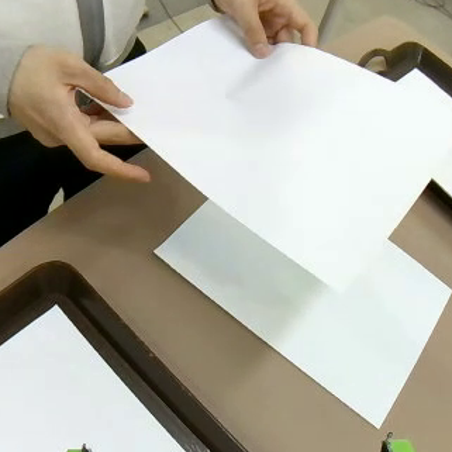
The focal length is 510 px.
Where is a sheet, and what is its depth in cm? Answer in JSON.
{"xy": [302, 141], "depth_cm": 40.4}
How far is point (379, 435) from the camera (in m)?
0.49
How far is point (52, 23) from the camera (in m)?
0.46
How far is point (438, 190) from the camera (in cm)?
62.0
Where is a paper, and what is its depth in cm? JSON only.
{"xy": [358, 338], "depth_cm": 53.5}
